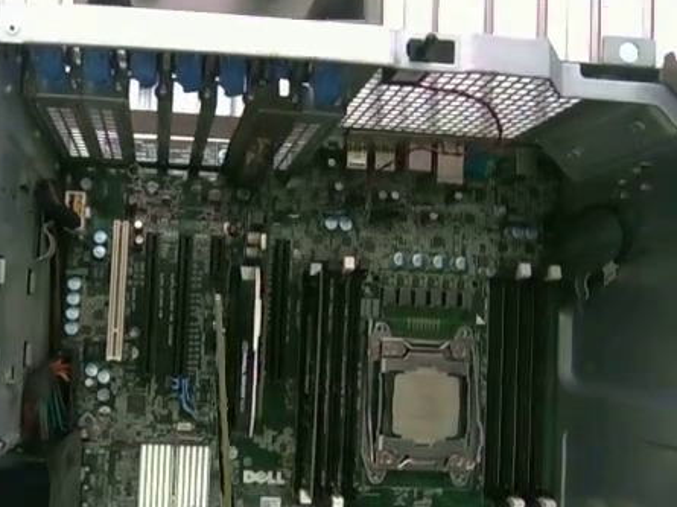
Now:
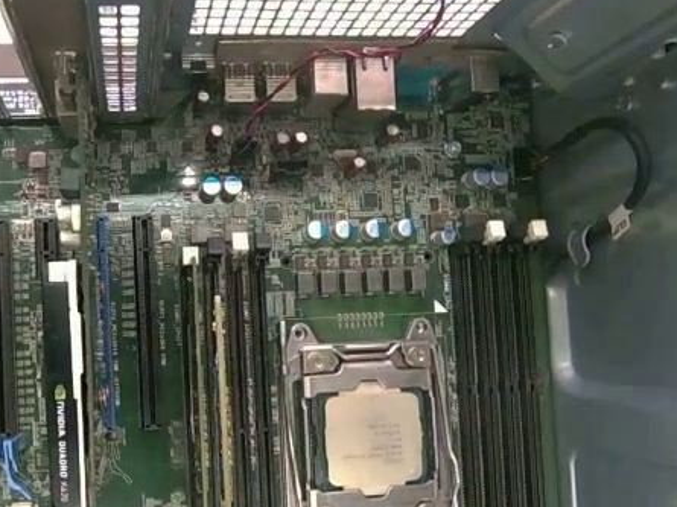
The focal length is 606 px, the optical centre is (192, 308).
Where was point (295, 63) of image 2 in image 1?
[396, 145]
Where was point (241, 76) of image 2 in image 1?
[358, 151]
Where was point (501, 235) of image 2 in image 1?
[528, 274]
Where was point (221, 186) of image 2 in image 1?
[337, 224]
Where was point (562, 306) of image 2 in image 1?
[568, 327]
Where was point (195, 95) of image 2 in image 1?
[325, 160]
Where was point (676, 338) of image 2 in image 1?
[637, 353]
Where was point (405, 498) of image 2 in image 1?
[443, 449]
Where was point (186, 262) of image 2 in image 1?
[312, 273]
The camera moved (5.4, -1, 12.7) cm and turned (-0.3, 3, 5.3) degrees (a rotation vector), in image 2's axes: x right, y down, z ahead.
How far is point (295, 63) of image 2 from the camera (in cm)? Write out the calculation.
In image 1: (396, 145)
Lens distortion: small
Without the rotation = (396, 145) rotated by (0.3, -3, -5.3) degrees = (346, 128)
Disparity in y = 128 - 63 = 65 px
Pixels from centre = 128 - 308 = -180 px
Depth = (focal length * move down - pixels from centre * move ahead) / disparity = (606 * (-1) - (-180) * 12.7) / 65 = (-606 - (-2286)) / 65 = 1680 / 65 = 25.8 cm
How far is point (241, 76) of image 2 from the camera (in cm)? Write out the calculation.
In image 1: (358, 151)
Lens distortion: small
Without the rotation = (358, 151) rotated by (0.3, -3, -5.3) degrees = (309, 136)
Disparity in x = 309 - 241 = 68 px
Pixels from centre = 309 - 192 = 117 px
Depth = (focal length * move right - pixels from centre * move ahead) / disparity = (606 * 5.4 - 117 * 12.7) / 68 = (3272.4 - 1485.9) / 68 = 1786.5 / 68 = 26.3 cm
